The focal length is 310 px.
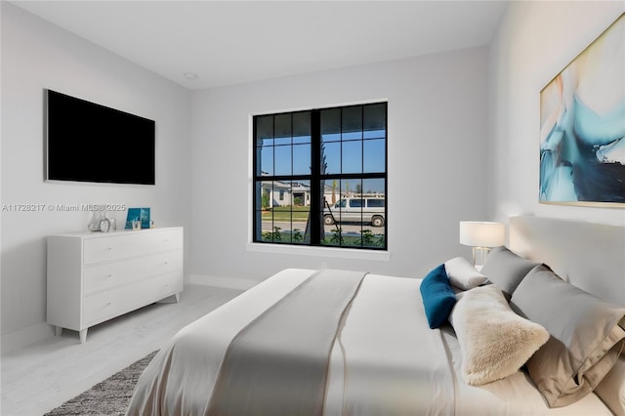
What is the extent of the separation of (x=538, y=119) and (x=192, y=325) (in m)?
2.27

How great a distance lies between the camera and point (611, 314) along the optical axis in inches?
37.2

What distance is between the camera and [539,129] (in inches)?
74.5

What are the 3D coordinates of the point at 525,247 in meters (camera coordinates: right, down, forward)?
(1.36, 0.25, 2.00)

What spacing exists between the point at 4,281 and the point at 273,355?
103 inches

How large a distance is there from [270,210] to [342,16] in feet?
7.98

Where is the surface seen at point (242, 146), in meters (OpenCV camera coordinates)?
(-0.93, -0.81, 4.14)

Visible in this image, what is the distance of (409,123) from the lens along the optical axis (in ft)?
11.3

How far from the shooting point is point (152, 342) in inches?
102

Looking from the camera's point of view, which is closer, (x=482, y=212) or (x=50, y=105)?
(x=50, y=105)

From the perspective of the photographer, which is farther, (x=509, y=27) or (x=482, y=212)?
(x=482, y=212)

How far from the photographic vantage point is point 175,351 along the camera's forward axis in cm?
132

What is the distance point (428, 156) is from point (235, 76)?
8.28 feet

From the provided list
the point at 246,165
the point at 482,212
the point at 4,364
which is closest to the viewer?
the point at 4,364

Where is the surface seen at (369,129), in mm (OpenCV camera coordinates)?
(684, -941, 3742)

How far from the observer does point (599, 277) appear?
1.25m

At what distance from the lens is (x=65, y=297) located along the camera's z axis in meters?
2.64

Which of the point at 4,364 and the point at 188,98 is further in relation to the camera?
the point at 188,98

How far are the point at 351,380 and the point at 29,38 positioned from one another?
11.6 ft

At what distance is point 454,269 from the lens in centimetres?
196

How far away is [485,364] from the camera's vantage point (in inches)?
40.7

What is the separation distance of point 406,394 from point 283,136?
3.54 metres

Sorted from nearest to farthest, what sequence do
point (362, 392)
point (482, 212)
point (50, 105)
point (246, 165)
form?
point (362, 392) → point (50, 105) → point (482, 212) → point (246, 165)
